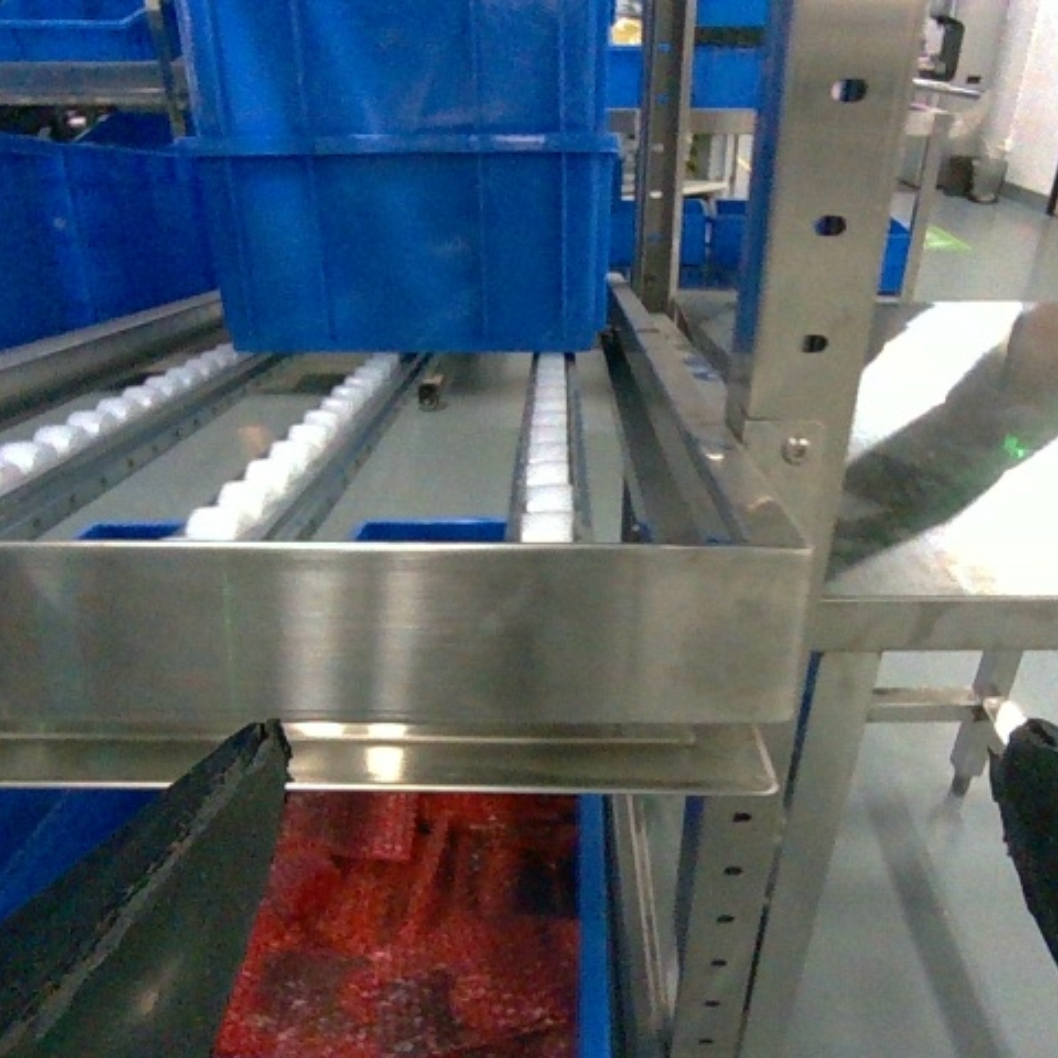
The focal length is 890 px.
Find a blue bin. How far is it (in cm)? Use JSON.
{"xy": [283, 67], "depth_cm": 66.9}
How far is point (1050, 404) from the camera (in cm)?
76.9
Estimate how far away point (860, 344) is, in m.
0.377
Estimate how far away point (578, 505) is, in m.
0.406
